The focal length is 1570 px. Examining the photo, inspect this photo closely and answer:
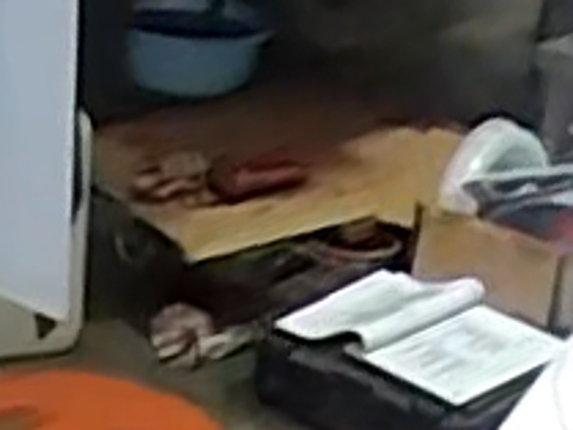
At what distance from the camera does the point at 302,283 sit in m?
2.531

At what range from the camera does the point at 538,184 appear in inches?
98.24

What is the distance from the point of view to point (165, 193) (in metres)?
2.635

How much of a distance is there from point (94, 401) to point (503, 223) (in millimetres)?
1226

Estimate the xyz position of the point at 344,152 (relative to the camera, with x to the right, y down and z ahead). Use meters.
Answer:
(0.101, -0.111, 2.763)

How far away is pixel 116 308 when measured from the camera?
2.481 m

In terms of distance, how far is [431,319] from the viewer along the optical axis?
2.356 metres

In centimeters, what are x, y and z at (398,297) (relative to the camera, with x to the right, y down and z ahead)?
(17.2, 12.6, 240.4)

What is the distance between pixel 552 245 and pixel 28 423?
4.417 ft

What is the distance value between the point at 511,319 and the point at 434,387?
0.229 metres

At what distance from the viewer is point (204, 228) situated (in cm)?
250.7

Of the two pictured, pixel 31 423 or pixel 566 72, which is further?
pixel 566 72

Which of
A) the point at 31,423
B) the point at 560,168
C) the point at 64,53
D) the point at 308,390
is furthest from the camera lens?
the point at 560,168

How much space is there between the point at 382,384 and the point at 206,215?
0.477m

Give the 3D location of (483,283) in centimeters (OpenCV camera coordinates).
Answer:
(30.2, 10.5, 239.0)

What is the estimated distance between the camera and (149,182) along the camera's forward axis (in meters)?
2.628

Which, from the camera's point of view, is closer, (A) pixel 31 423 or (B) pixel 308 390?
(A) pixel 31 423

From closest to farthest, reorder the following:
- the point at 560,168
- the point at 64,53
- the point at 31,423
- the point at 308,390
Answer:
the point at 31,423 < the point at 64,53 < the point at 308,390 < the point at 560,168

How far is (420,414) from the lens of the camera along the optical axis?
7.203 ft

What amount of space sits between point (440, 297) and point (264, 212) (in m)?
0.370

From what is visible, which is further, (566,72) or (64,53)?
(566,72)

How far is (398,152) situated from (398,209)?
4.25 inches

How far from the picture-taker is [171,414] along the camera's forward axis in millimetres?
1247
